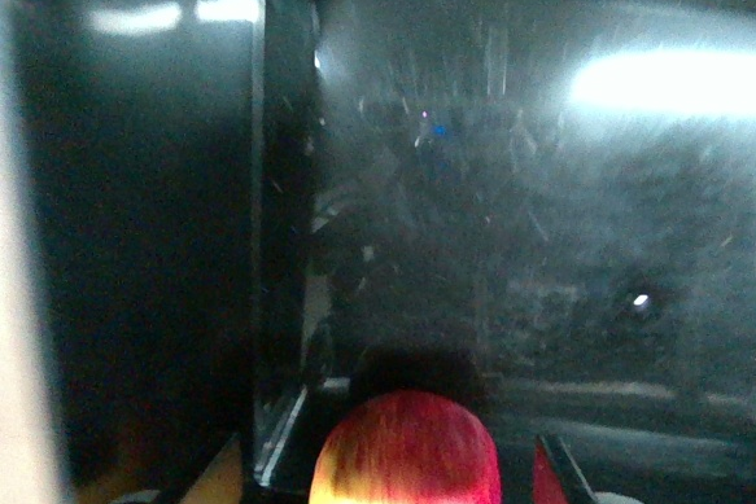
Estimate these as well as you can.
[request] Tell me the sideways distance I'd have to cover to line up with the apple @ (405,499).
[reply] Right by 0.6 centimetres.
